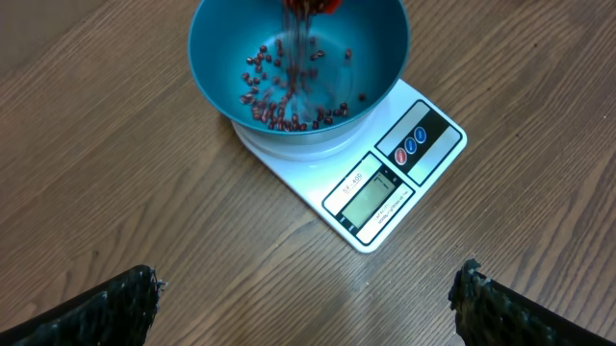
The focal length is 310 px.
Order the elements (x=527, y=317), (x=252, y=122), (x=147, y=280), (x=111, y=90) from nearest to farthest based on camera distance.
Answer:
1. (x=527, y=317)
2. (x=147, y=280)
3. (x=252, y=122)
4. (x=111, y=90)

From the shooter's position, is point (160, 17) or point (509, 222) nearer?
point (509, 222)

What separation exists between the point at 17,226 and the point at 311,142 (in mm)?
309

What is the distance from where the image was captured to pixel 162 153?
12.72 inches

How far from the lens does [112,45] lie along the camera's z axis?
368 mm

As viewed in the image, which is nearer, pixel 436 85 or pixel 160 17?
pixel 436 85

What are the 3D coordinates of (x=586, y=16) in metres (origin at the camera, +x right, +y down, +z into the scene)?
(0.303, -0.172, 0.339)

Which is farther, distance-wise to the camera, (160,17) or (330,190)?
(160,17)

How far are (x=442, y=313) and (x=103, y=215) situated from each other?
329mm

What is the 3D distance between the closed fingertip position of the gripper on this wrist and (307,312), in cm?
19.5

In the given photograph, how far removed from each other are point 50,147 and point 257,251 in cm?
25.6

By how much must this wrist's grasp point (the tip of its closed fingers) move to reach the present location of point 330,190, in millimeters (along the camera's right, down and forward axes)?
(20, -19, 182)

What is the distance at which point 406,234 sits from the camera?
284mm

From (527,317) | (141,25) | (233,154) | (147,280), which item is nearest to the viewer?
(527,317)

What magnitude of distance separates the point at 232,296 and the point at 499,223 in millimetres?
249

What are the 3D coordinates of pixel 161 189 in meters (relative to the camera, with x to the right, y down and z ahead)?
(-0.148, 0.016, 0.311)

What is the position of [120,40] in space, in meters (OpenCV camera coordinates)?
(-0.225, -0.159, 0.369)

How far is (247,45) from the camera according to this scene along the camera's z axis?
29.0cm

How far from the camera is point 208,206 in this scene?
0.30 m

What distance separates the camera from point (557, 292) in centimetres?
26.3

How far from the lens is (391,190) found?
0.28 m

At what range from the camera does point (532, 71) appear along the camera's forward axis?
0.32 meters

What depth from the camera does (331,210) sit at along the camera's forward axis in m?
0.27

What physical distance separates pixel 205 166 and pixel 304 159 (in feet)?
0.35

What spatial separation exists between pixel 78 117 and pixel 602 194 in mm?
533

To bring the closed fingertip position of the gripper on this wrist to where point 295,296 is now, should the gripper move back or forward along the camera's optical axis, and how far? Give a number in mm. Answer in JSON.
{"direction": "forward", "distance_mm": 179}

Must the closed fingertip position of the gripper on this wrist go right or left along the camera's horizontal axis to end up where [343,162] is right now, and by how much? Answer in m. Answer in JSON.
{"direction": "right", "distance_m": 0.031}
